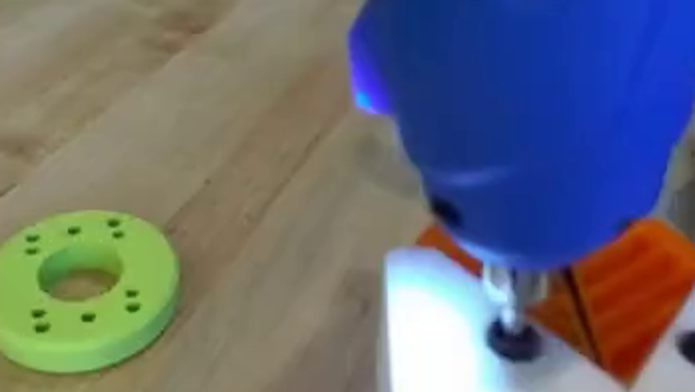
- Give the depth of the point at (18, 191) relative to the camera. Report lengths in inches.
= 16.0
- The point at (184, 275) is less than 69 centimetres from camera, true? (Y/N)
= Y
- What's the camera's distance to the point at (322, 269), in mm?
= 386
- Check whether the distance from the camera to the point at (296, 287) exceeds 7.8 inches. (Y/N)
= Y
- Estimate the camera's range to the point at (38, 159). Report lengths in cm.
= 42.9
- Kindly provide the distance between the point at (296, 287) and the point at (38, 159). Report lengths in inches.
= 7.0
